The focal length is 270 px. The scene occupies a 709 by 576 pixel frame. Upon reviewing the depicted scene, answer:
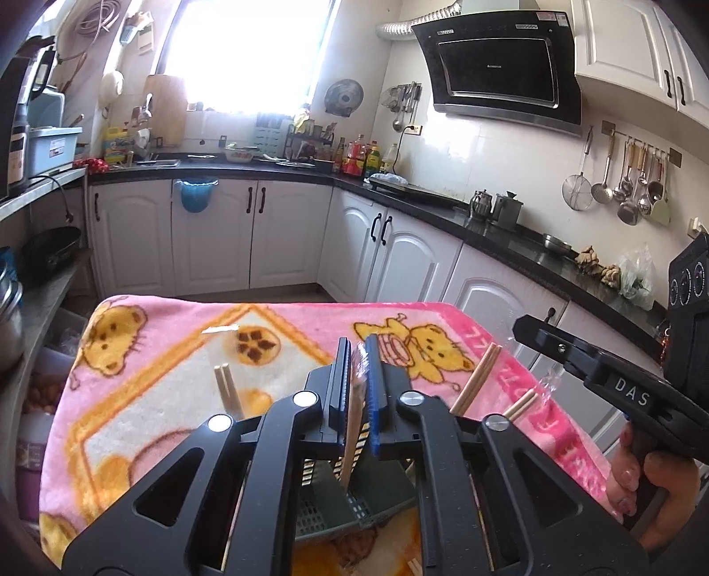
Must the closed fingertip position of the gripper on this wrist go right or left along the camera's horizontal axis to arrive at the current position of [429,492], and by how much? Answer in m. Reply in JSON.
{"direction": "right", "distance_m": 0.017}

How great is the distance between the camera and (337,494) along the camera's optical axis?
0.147 metres

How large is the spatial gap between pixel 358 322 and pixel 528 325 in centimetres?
38.9

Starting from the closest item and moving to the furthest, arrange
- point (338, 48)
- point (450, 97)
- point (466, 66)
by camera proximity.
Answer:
1. point (466, 66)
2. point (450, 97)
3. point (338, 48)

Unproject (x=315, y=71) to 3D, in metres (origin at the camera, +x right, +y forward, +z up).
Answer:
(-0.269, 1.478, 1.479)

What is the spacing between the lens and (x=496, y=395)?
0.393m

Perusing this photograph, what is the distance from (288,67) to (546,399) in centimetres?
214.9

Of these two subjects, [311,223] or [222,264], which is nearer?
[222,264]

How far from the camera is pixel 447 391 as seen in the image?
1.280 ft

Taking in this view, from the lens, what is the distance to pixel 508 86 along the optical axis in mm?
883

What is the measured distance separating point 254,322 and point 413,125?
5.549 ft

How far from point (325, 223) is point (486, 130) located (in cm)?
104.4

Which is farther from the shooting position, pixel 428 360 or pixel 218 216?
pixel 218 216

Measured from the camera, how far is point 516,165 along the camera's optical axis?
108.3cm

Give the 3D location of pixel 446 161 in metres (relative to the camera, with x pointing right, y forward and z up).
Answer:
(0.543, 1.427, 0.710)

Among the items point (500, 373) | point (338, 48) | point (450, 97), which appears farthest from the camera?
point (338, 48)

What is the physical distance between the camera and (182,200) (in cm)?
95.7

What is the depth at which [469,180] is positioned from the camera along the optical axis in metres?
1.327

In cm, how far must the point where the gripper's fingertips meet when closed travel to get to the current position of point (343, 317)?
39.8

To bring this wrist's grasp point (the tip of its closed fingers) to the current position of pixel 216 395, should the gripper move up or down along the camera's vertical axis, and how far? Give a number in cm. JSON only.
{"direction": "down", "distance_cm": 10.9}

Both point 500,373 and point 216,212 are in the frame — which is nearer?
point 500,373

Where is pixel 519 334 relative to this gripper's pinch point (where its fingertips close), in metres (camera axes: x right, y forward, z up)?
(0.108, 0.022, 0.001)

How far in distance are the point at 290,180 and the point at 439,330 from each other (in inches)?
40.82

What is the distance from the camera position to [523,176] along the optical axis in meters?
1.068

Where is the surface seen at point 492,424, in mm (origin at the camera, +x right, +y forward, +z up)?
(39, 62, -40)

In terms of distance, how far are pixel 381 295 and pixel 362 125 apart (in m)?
1.384

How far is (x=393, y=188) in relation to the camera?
1.122 metres
